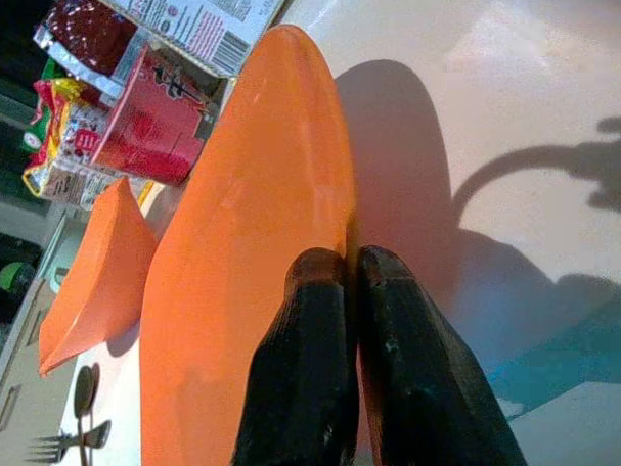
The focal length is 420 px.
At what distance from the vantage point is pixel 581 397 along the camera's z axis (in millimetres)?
96

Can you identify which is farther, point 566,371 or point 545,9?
point 545,9

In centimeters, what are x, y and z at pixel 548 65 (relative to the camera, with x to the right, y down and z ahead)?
(6.9, -4.8, 11.7)

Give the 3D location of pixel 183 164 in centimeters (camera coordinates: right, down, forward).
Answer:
(-12.2, -6.6, 39.8)

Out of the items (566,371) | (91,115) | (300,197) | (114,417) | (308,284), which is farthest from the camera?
(91,115)

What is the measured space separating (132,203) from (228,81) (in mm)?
164

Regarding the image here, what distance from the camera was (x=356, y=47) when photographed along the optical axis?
212mm

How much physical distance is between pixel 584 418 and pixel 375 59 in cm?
16.2

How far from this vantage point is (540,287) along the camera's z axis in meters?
0.101

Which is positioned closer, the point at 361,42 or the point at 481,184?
the point at 481,184

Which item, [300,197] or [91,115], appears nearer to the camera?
[300,197]

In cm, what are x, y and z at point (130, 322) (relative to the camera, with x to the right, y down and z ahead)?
(-15.6, 7.7, 35.7)

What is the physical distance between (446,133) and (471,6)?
0.051m

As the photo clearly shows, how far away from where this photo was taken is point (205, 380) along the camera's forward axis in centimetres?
19.9

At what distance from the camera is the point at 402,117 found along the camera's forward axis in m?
0.163

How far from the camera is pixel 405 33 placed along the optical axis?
7.15 inches

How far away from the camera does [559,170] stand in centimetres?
10.7

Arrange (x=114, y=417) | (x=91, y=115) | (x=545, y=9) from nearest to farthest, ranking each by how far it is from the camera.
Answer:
1. (x=545, y=9)
2. (x=114, y=417)
3. (x=91, y=115)

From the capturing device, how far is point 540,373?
101 mm

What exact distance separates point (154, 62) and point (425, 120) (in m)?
0.305

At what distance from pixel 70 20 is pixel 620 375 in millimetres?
509

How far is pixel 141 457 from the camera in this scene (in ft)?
0.804

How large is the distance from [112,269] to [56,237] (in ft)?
0.720
